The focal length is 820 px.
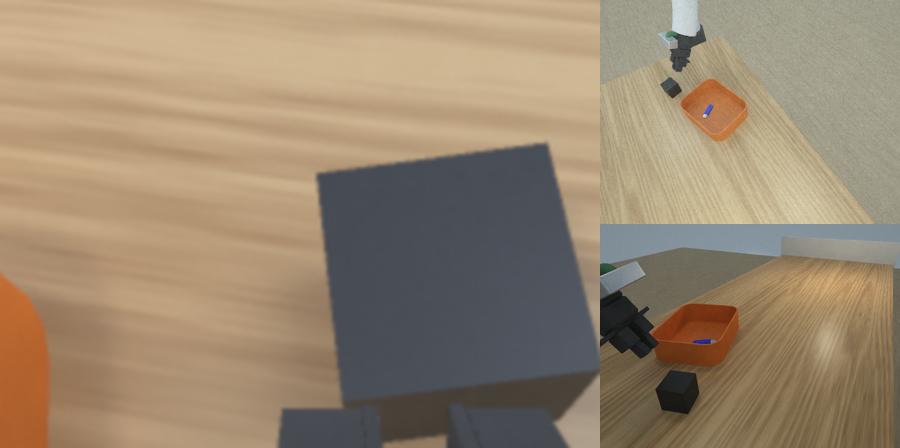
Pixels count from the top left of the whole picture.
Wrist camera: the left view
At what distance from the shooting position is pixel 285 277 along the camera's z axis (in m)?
0.201

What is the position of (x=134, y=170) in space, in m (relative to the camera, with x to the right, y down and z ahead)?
(-0.044, -0.014, 0.218)

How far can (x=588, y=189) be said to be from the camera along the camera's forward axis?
0.201 m

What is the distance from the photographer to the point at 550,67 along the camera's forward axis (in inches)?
8.55

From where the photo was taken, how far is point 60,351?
0.199 metres

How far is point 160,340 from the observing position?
19.7 cm

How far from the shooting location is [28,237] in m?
0.214

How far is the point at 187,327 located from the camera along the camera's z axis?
198mm

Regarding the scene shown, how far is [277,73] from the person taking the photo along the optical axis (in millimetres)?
227
